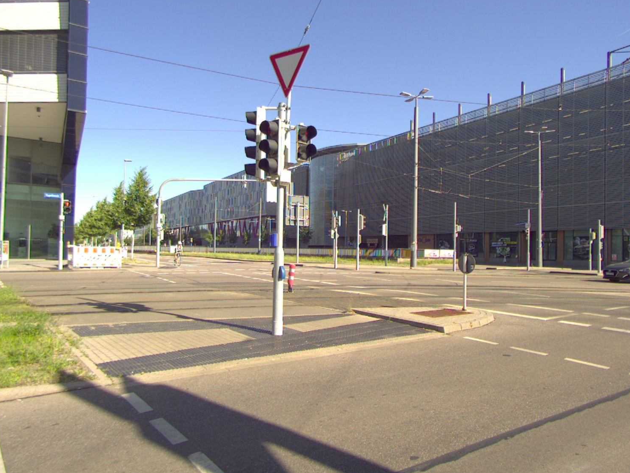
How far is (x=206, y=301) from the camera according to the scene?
9289mm

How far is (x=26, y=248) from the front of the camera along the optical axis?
92.3 ft

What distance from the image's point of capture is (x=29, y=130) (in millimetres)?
27082

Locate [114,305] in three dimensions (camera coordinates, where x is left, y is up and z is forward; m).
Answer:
(4.15, -1.36, 8.38)

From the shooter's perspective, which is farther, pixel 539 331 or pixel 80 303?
pixel 80 303

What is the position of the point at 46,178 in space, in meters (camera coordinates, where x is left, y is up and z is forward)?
(22.08, 4.56, 32.90)

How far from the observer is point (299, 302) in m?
9.66

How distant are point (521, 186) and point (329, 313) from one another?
6241 centimetres

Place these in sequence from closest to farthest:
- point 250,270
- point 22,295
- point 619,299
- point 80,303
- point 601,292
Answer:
point 80,303 → point 22,295 → point 619,299 → point 601,292 → point 250,270

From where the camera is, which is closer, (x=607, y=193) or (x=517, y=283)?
(x=517, y=283)

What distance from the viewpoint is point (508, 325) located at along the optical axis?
7.67 meters

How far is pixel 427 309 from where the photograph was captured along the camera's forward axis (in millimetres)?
8663

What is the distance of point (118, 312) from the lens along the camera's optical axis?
7571mm

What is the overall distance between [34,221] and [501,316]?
118ft

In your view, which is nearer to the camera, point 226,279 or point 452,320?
point 452,320

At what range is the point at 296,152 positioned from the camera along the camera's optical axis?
6.48 meters

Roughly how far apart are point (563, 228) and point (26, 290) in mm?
62383

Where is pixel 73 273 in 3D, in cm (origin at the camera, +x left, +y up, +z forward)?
(978, -145, 1630)

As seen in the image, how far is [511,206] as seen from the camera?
6338 cm

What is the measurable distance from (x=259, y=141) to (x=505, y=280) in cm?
1562

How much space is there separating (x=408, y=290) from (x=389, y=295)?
5.52 ft

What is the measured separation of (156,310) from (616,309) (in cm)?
1031

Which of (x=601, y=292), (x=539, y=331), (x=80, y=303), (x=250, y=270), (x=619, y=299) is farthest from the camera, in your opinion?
(x=250, y=270)
